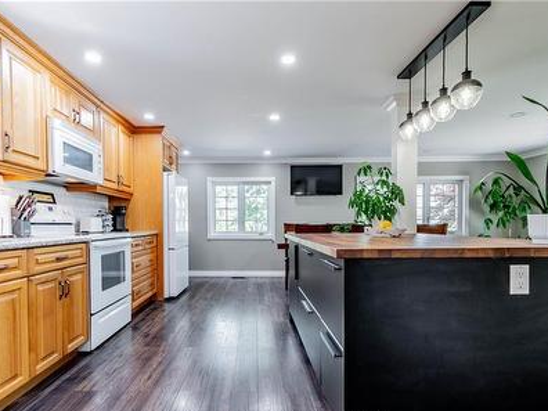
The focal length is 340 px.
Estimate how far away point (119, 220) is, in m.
4.37
